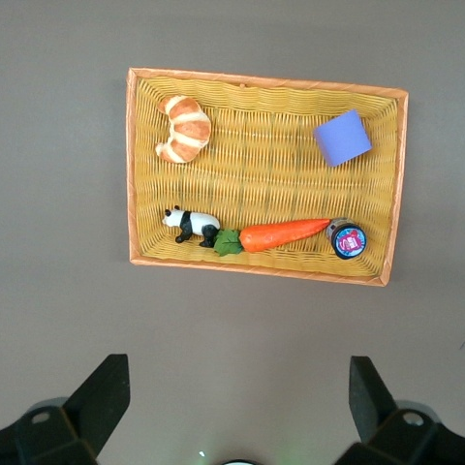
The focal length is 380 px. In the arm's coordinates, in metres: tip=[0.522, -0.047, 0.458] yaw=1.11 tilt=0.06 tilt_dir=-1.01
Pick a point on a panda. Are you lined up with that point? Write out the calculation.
Panda: pixel (204, 225)
Where the gripper would land: (265, 238)
Offset right in the picture: about -0.093 m
Offset up in the picture: about 0.022 m
Picture right, in the arm's axes = (cos(yaw), sin(yaw)) = (cos(1.11), sin(1.11)) = (0.445, 0.896)
Picture up, in the arm's axes = (-sin(yaw), cos(yaw)) = (-0.896, 0.445)
Move = offset right * picture right + offset up * picture up = -0.093 * (0.445, 0.896) + 0.022 * (-0.896, 0.445) = (-0.061, -0.074) m
Target = tip + move = (0.522, -0.047) + (-0.061, -0.074) = (0.461, -0.121) m
Length of the move = sqrt((-0.061)^2 + (-0.074)^2) = 0.096 m
Lined up (within 0.02 m)? 0.096 >= 0.02, so no
